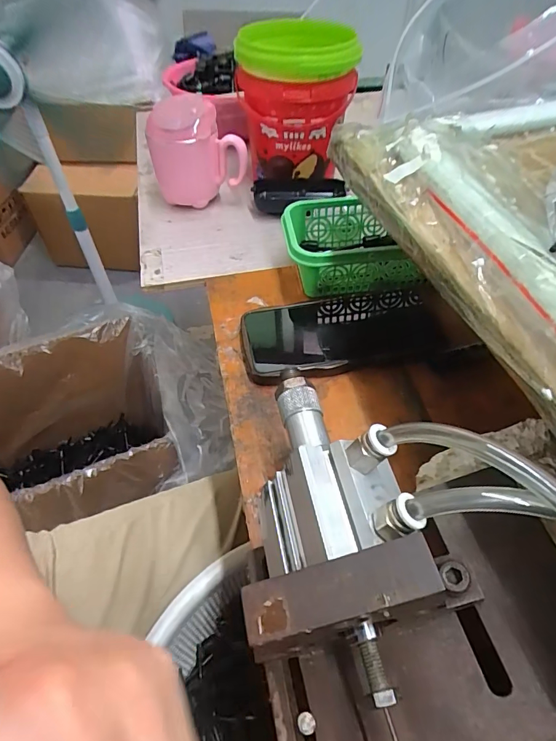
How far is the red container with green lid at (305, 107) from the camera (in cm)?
49.3
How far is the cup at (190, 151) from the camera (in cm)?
47.9
